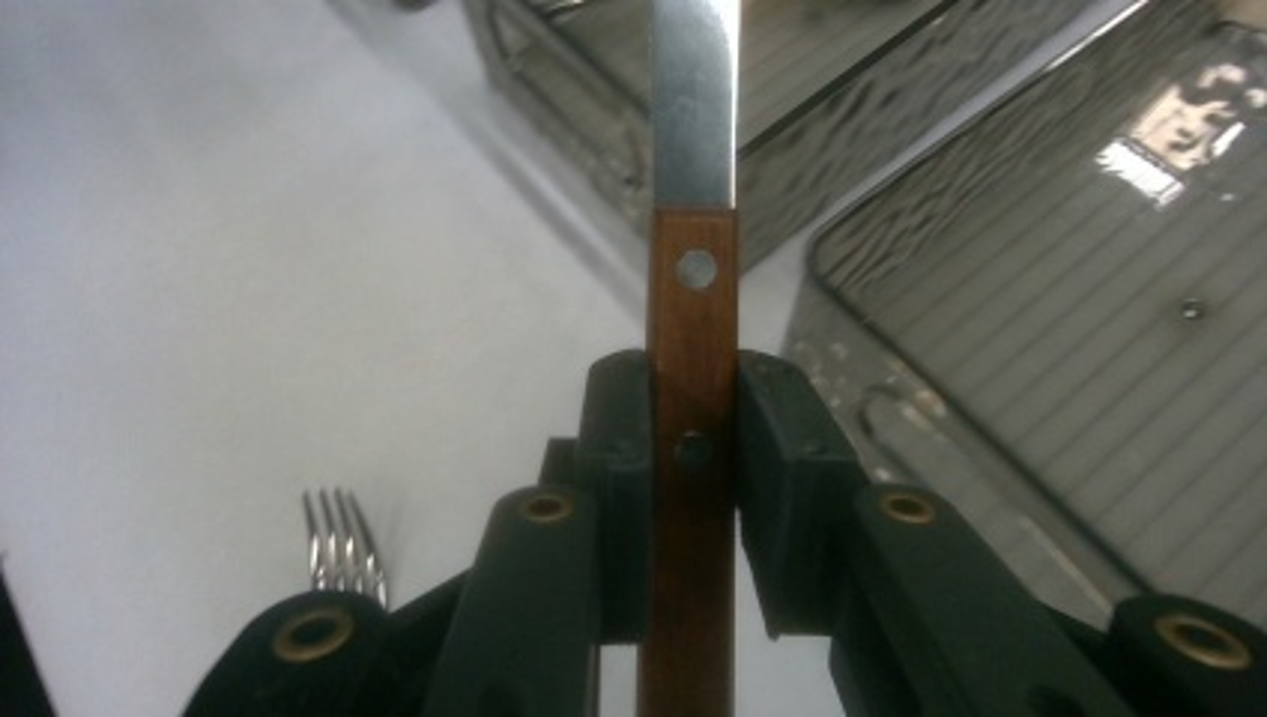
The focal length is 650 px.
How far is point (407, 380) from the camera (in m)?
0.234
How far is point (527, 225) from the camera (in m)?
0.255
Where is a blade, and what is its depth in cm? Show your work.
Pixel: (691, 76)
Endpoints: (652, 103), (736, 103)
Span in pixels = 736 - 652 = 84 px
Real span: about 1.1 cm
Depth = focal length * real span / span in pixels = 650 * 1.1 / 84 = 8.5 cm
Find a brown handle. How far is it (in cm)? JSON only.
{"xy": [691, 321], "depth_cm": 8.5}
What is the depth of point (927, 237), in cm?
22.4
